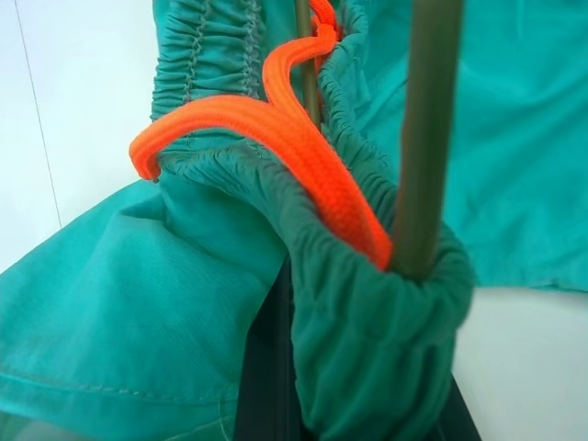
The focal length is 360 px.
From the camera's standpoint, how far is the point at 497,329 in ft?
0.47

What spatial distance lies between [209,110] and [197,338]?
50 mm

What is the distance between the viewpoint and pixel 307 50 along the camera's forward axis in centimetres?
9.3

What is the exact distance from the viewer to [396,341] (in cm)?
5.3

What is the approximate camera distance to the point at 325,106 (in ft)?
0.30

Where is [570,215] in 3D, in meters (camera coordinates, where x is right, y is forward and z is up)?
(0.115, 0.145, 0.003)

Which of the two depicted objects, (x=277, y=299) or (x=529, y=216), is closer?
(x=277, y=299)

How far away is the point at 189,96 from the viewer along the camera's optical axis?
9.9cm

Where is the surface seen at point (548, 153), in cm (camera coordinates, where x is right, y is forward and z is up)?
(11.0, 15.1, 3.0)

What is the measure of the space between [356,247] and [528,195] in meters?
0.13

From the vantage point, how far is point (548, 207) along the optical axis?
0.15 metres

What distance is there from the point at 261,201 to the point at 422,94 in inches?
1.27

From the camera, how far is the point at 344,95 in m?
0.09

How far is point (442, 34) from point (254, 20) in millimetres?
70

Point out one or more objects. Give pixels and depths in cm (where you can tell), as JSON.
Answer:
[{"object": "thin dark wire hanger", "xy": [422, 138]}, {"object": "orange drawstring", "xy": [303, 156], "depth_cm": 6.0}]

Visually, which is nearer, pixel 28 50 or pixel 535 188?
pixel 535 188

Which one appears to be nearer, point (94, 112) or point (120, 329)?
point (120, 329)

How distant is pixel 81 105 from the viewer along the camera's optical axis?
0.740ft
